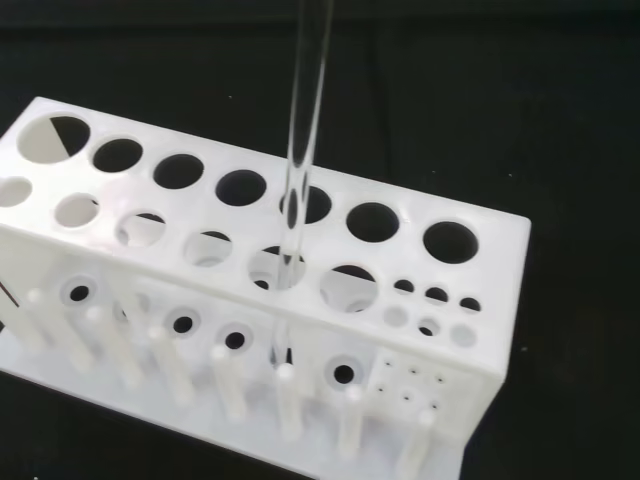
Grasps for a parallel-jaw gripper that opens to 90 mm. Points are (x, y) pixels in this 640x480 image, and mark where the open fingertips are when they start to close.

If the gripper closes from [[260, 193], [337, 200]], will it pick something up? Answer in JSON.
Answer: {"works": true}

